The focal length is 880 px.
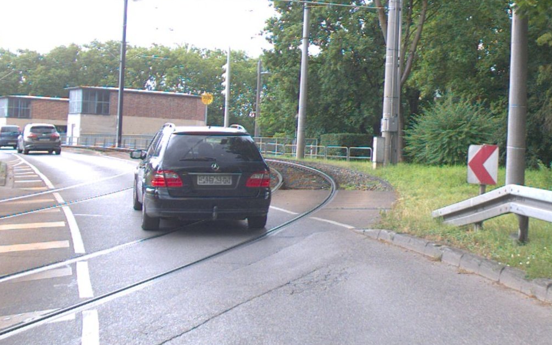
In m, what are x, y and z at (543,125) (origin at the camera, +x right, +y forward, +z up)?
(11.41, 36.79, 1.90)

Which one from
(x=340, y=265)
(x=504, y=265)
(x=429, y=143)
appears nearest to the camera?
(x=504, y=265)

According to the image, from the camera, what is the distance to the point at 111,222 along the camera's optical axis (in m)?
14.0

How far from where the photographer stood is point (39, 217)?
1449 centimetres

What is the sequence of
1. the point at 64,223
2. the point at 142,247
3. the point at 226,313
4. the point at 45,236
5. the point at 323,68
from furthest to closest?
the point at 323,68 → the point at 64,223 → the point at 45,236 → the point at 142,247 → the point at 226,313

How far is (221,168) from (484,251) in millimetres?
3889

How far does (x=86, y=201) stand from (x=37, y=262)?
7.53 meters

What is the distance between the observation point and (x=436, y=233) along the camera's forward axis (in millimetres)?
11265

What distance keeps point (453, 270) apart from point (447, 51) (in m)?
32.6

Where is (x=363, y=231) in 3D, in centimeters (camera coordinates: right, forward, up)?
(125, 1256, -80)

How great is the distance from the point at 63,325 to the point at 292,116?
1786 inches

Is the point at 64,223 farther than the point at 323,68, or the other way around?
the point at 323,68

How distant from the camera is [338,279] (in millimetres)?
8985

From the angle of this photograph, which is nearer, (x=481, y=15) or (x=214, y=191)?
(x=214, y=191)

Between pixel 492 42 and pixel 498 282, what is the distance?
31283 millimetres

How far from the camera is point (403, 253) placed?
1052cm

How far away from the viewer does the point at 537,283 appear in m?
7.85

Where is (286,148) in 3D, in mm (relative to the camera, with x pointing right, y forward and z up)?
(605, 48751, 1236)

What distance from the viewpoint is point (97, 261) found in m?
10.2

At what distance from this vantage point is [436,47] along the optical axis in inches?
1418

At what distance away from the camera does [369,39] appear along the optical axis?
47332 millimetres

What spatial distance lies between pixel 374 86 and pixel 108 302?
4662cm
